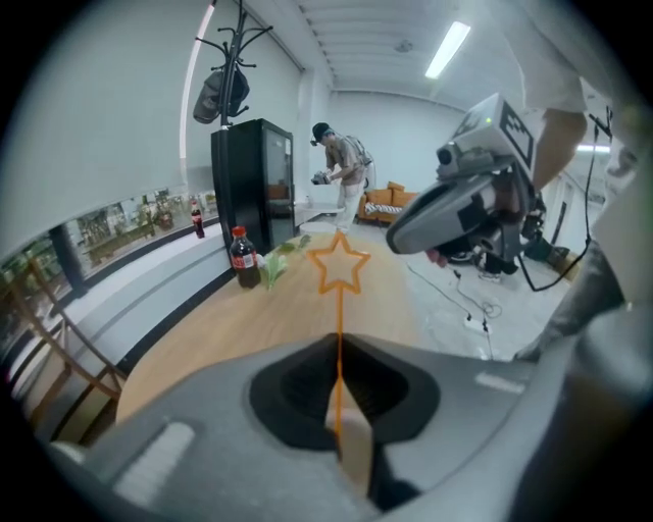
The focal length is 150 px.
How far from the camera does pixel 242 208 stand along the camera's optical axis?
707mm

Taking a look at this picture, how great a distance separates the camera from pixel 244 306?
322mm

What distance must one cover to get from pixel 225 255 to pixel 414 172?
3.377 meters

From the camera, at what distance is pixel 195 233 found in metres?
0.893

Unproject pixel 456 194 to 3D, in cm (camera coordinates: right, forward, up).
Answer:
(10.4, 10.2, 5.4)

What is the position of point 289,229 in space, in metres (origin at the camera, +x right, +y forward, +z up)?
(-0.314, 1.096, 0.208)

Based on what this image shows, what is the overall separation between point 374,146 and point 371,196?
1067 mm

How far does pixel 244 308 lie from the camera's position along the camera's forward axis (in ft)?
1.037

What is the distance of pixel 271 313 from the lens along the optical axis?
31.6 centimetres

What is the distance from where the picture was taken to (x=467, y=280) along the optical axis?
1.393m

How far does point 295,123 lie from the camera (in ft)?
5.711

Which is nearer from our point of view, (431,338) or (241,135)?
(241,135)

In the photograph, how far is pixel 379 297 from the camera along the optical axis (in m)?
0.385

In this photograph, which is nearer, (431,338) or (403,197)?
(431,338)

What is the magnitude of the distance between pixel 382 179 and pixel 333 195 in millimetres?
1077

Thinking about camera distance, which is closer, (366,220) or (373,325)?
(373,325)

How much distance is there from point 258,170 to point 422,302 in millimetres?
1467
